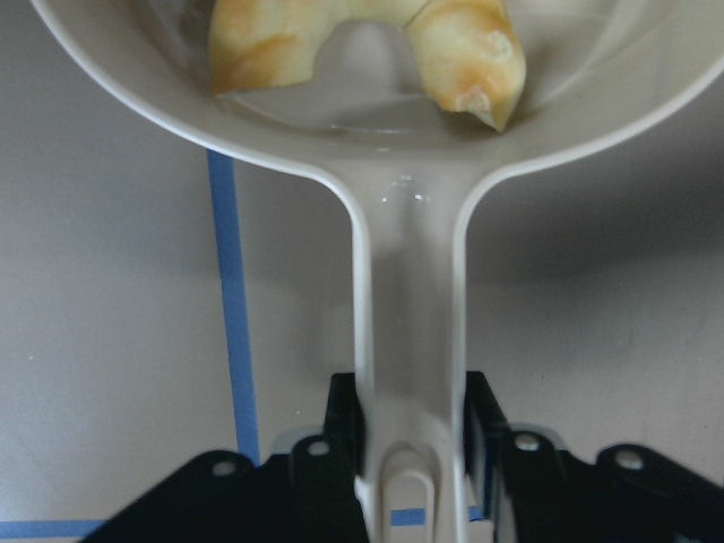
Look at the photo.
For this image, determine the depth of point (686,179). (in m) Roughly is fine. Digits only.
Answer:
0.22
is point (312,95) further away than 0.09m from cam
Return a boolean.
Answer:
true
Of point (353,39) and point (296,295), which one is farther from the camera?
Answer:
point (296,295)
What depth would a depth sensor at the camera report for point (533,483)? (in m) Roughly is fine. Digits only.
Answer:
0.09
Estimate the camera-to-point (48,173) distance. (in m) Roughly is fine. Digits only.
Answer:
0.20
